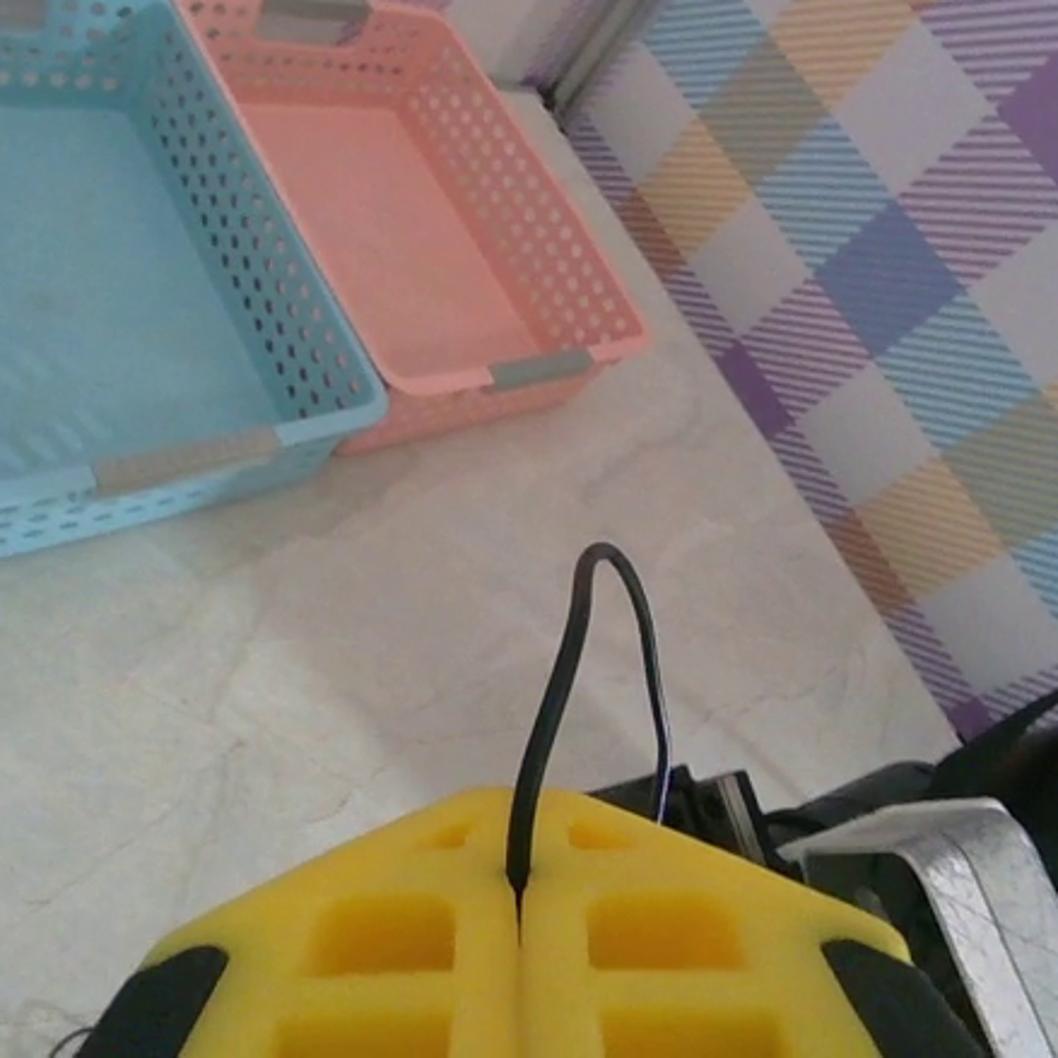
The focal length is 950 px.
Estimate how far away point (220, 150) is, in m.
0.51
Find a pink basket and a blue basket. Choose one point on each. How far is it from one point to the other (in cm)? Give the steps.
Pink basket: pixel (485, 300), depth ≈ 65.2 cm
Blue basket: pixel (87, 328), depth ≈ 48.2 cm
Offset across the image ≈ 20.4 cm
Depth offset = 65.2 - 48.2 = 17.0 cm
Distance = √(offset across the image² + depth offset²) = √(20.4² + 17.0²) = 26.6 cm
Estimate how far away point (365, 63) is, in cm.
65.5
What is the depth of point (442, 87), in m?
0.67
